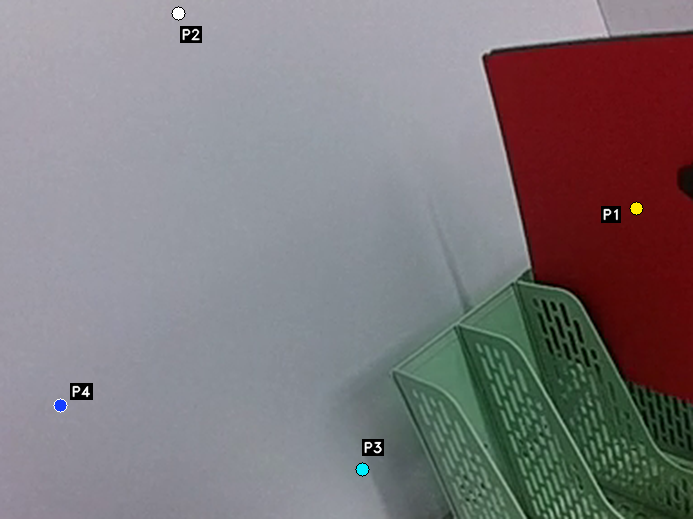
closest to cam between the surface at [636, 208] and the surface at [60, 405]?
The surface at [636, 208].
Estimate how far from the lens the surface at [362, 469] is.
66.8 cm.
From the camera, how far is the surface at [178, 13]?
53.0 cm.
